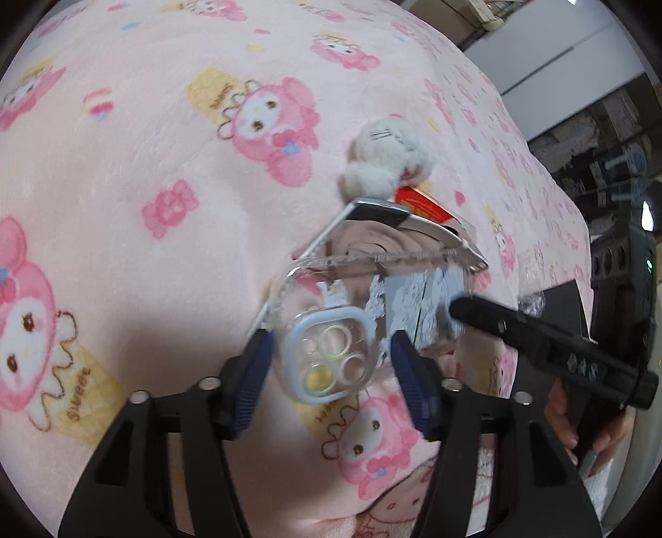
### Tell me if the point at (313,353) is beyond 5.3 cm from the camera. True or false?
true

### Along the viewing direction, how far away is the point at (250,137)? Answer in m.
roughly 0.13 m

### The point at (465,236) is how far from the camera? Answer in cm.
roughly 21 cm

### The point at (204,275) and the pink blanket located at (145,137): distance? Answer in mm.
roughly 85 mm

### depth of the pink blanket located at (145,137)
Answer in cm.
roughly 10 cm

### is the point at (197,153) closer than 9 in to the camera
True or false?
true

